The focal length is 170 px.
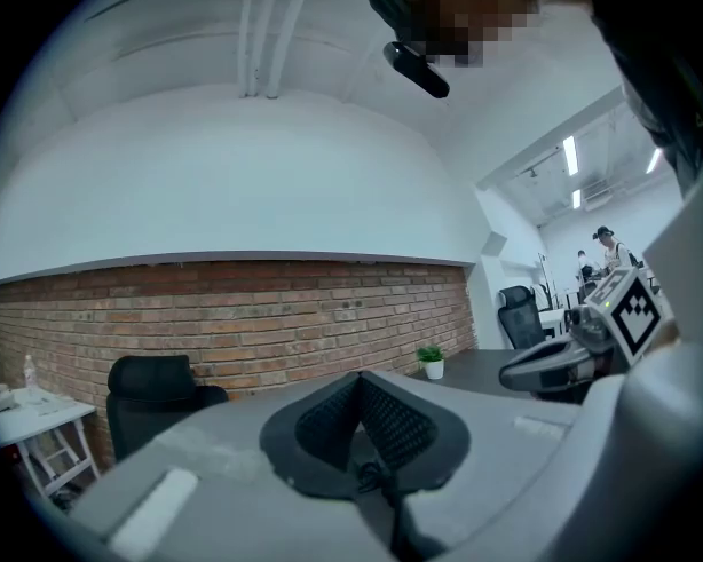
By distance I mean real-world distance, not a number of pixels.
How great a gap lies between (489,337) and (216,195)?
1.864 m

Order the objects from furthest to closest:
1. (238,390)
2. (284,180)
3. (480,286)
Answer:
(480,286)
(284,180)
(238,390)

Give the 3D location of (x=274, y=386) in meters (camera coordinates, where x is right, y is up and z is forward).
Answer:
(-0.314, -0.429, 0.603)

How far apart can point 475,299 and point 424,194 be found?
915 mm

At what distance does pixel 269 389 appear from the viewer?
0.591 meters

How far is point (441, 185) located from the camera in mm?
1318

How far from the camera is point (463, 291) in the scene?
1232 mm

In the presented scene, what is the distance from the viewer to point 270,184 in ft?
2.252

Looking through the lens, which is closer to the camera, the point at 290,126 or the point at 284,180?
the point at 284,180

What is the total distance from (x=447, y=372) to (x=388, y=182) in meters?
1.167

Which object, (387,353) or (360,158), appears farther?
(360,158)

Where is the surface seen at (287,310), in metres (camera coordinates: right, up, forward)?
(-0.274, -0.129, 0.713)

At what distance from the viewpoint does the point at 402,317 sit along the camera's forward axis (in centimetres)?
93.3

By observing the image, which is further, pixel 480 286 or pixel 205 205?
pixel 480 286

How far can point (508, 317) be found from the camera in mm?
992

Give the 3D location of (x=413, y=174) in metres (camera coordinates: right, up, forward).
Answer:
(0.488, 0.836, 1.181)

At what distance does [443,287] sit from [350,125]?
1.436 metres

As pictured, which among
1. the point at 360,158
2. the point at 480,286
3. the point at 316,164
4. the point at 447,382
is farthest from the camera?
the point at 480,286

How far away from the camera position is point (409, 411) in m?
0.065

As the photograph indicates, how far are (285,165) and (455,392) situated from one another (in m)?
1.008

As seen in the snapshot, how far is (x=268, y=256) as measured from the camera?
66.1 cm

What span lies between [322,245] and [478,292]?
1.239 meters

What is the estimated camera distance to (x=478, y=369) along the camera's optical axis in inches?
27.19
